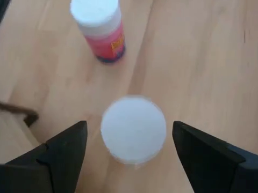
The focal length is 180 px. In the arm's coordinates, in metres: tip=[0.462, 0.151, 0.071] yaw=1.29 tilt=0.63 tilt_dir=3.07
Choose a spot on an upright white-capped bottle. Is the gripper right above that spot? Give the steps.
Upright white-capped bottle: at (132, 128)
Spot straight below the gripper: (133, 128)
Error right in the image ≈ 0.000 m
Error up in the image ≈ 0.000 m
Image right, in the arm's axes = (cos(yaw), sin(yaw)) = (cos(1.29), sin(1.29)) = (0.277, 0.961)
Image up, in the arm's axes = (-sin(yaw), cos(yaw)) = (-0.961, 0.277)
Move = error right × image right + error up × image up = 0.000 × (0.277, 0.961) + 0.000 × (-0.961, 0.277) = (0.000, 0.000) m
Goal = tip + move = (0.462, 0.151) + (0.000, 0.000) = (0.462, 0.151) m
Length of the move = √(0.000² + 0.000²) = 0.000 m
Lined up (within 0.02 m)? 0.000 < 0.02, so yes
